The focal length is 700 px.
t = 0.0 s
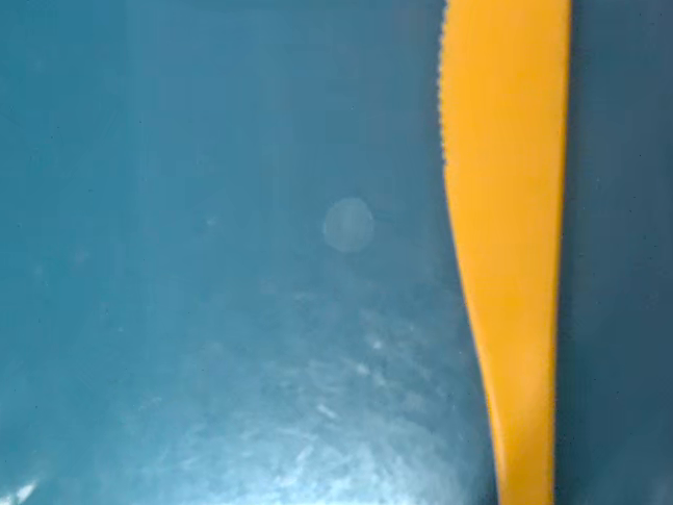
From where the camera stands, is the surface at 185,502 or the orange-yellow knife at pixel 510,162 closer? The orange-yellow knife at pixel 510,162.
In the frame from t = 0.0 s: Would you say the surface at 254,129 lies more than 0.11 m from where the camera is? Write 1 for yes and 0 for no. 0
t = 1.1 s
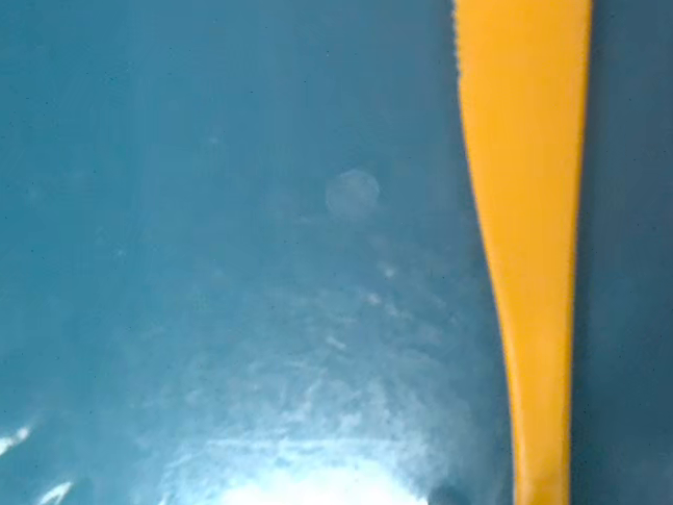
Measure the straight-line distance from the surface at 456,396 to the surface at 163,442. Roughly 0.038 m.
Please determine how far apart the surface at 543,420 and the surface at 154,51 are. Roughly 0.058 m.
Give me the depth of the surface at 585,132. Roughly 0.071 m.
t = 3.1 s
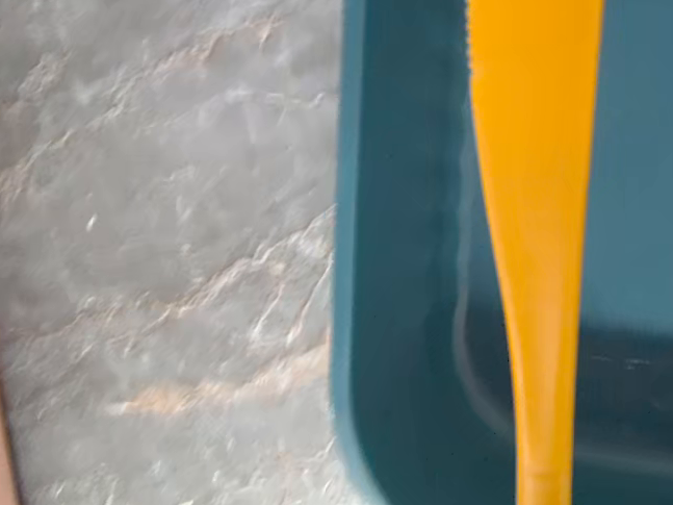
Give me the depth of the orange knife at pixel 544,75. Roughly 0.069 m.
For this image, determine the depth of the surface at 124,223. Roughly 0.284 m.
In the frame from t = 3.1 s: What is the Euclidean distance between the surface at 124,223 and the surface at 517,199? Roughly 0.230 m.
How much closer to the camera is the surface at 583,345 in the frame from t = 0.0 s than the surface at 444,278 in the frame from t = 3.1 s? 0.145 m.
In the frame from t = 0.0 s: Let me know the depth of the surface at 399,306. Roughly 0.087 m.
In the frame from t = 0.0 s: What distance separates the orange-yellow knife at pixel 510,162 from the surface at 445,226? Roughly 0.011 m.
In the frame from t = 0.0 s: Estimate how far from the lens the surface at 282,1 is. Roughly 0.082 m.
